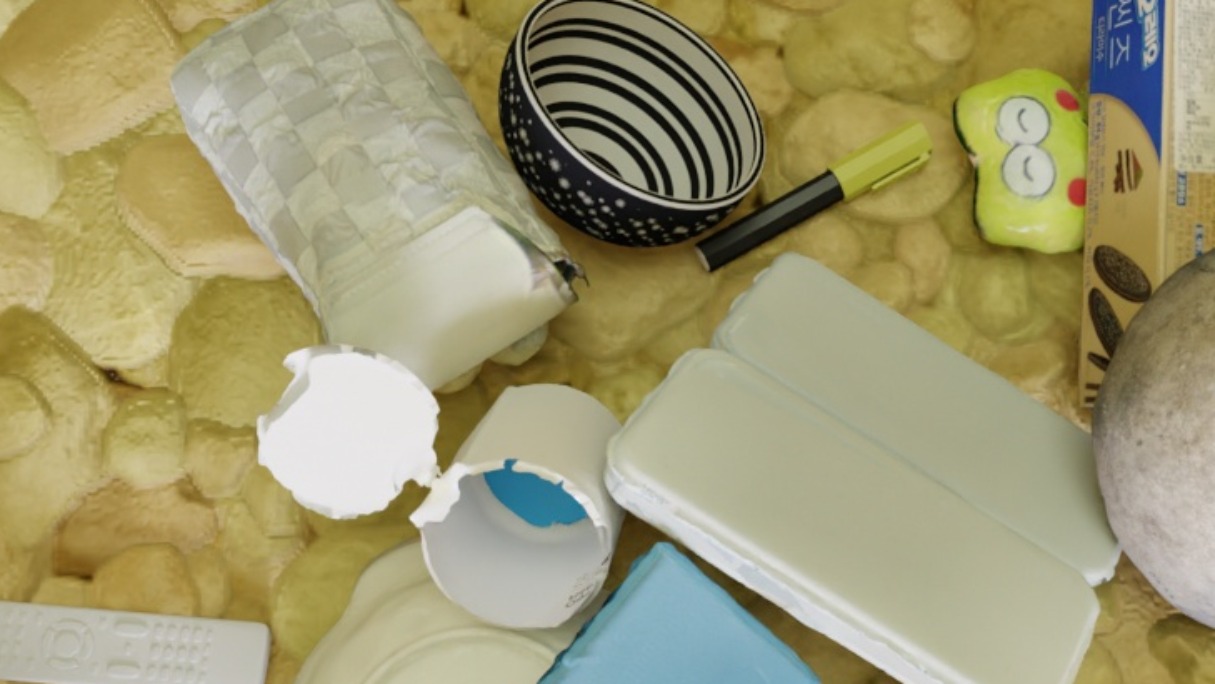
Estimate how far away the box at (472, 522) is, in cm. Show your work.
Edges: (259, 457), (622, 522)
Real size parallel to the image plane ≈ 15.1 cm
Size in pixels = √((622 − 259)² + (522 − 457)²) = 369 px
Focal length ≈ 1530 px
Distance from the camera = focal length × real size / size in pixels = 1530 × 15.1 / 369 = 62.6 cm
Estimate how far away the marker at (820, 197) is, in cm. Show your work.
Edges: (698, 254), (929, 139)
Real size parallel to the image plane ≈ 12.3 cm
Size in pixels = √((929 − 698)² + (254 − 139)²) = 258 px
Distance from the camera = focal length × real size / size in pixels = 1530 × 12.3 / 258 = 72.9 cm
